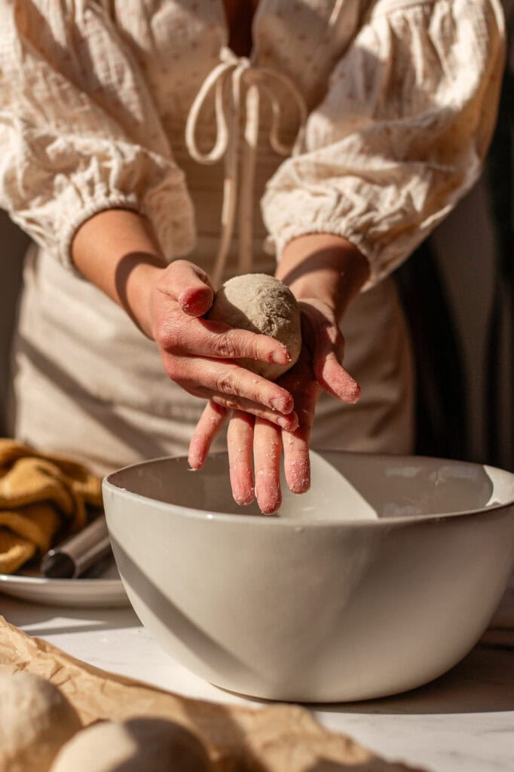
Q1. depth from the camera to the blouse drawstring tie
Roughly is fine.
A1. Relative to the camera, the blouse drawstring tie sits at a depth of 128 centimeters.

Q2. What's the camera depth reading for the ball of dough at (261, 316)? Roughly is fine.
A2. The distance between the lens and the ball of dough at (261, 316) is 90 centimeters.

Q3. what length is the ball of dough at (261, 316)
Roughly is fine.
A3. At its longest, the ball of dough at (261, 316) measures roughly 7 centimeters.

